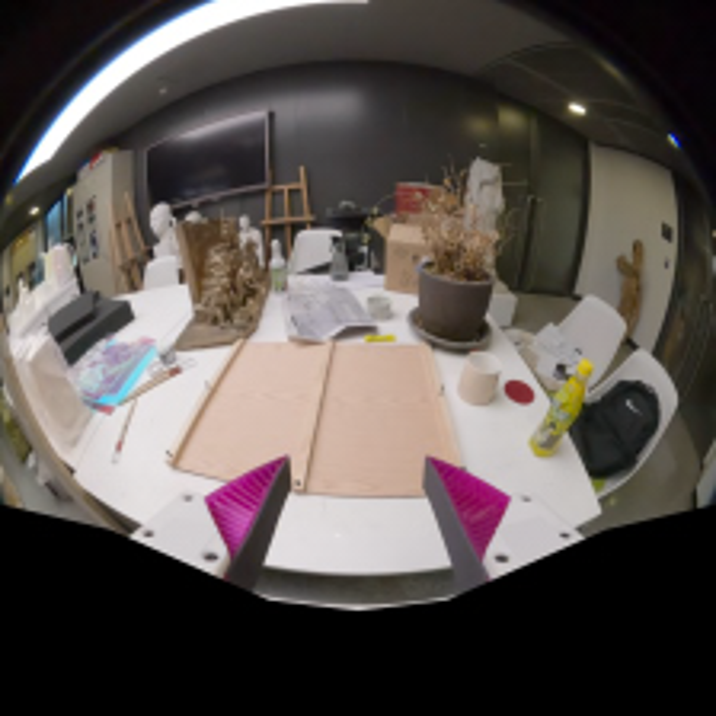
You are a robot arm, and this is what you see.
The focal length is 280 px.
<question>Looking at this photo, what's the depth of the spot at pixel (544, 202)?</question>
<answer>~249.7 cm</answer>
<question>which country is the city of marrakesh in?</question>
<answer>morocco</answer>
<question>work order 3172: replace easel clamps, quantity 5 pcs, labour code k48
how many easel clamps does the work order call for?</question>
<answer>the work order calls for 5 pcs.</answer>
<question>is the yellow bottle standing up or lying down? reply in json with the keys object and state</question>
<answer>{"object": "yellow bottle", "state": "upright"}</answer>
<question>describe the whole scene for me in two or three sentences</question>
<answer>a white table fills the middle of the room, holding a flat wooden board, papers, a cup, a yellow bottle and a big pot of dried branches. white chairs sit around it, one with a black bag on it. behind are easels, pale sculpted busts and a dark wall with a large screen.</answer>
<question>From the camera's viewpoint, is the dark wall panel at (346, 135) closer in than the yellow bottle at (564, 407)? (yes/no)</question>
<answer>No</answer>
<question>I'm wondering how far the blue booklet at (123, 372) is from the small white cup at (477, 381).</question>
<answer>~99.7 cm</answer>
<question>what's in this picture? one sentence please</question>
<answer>a gripper with pink-lined fingers faces a cluttered white table in an art-studio-like room, with a wooden board, a potted dried plant and various other items on it.</answer>
